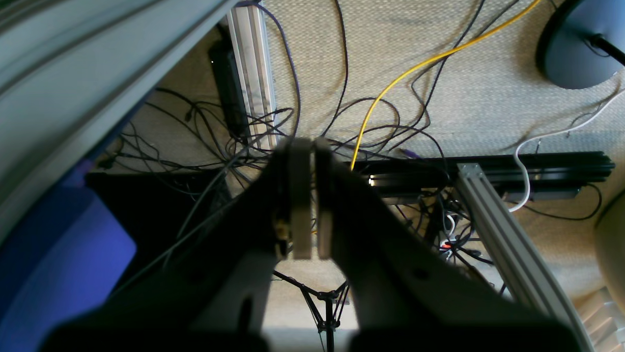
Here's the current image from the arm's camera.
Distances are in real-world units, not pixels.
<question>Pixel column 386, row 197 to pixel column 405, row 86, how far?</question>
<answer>My estimate is 31.3 centimeters.</answer>
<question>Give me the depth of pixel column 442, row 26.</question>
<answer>The camera is 57.6 centimeters from pixel column 442, row 26.</answer>
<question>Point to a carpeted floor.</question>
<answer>column 444, row 89</answer>
